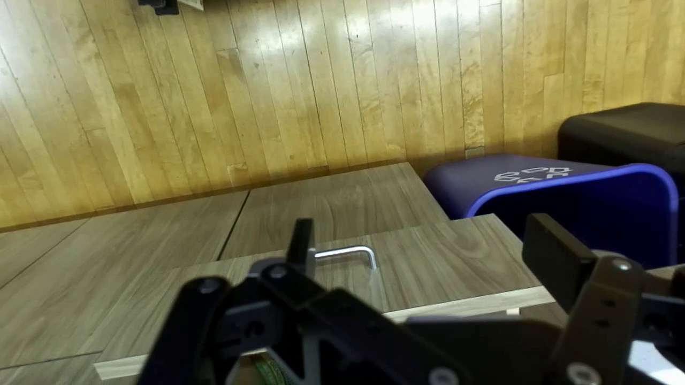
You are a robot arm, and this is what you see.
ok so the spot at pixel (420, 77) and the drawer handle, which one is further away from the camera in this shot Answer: The spot at pixel (420, 77)
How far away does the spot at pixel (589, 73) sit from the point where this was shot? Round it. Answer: About 1.11 metres
